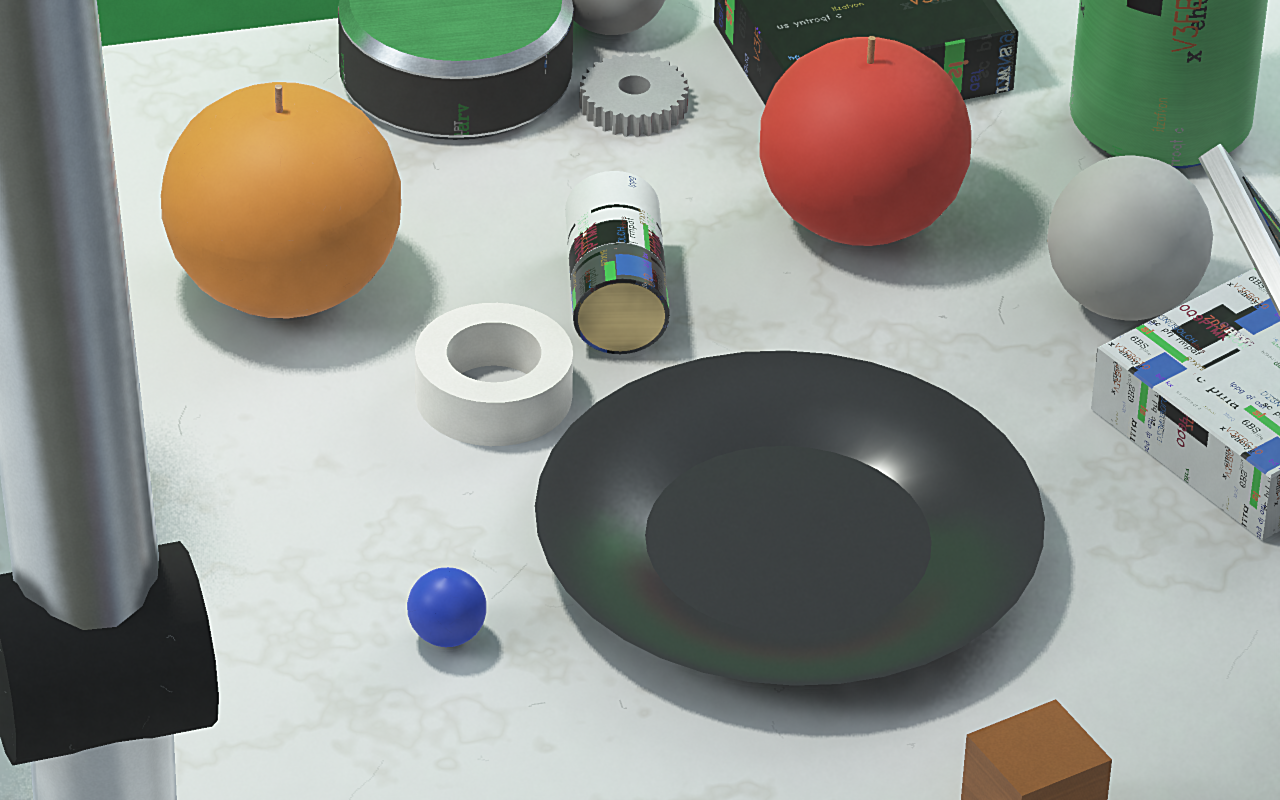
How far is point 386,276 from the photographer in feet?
5.887

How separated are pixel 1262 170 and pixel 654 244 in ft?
0.777

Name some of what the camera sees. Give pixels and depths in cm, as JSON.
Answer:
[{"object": "gear", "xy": [634, 95], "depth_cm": 186.4}]

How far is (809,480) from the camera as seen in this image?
171.0 cm

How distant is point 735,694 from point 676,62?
1.116 feet

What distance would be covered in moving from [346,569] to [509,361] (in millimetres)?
117

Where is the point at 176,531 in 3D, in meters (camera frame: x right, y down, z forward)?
(-0.152, 0.043, 1.689)

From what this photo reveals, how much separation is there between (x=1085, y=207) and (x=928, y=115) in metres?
0.065

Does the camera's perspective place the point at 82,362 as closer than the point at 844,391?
Yes

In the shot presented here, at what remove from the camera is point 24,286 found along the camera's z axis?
1388mm

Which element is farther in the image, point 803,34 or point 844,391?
point 803,34

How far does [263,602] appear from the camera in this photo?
1.663m

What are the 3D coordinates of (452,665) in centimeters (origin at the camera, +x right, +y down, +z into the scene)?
(-6.0, 8.5, 164.2)

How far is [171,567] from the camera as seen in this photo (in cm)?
144.3

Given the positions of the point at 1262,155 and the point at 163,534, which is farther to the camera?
the point at 1262,155

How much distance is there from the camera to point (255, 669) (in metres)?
1.638

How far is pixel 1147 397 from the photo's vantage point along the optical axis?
1.717 m

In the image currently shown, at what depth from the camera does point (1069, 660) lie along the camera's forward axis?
1651mm
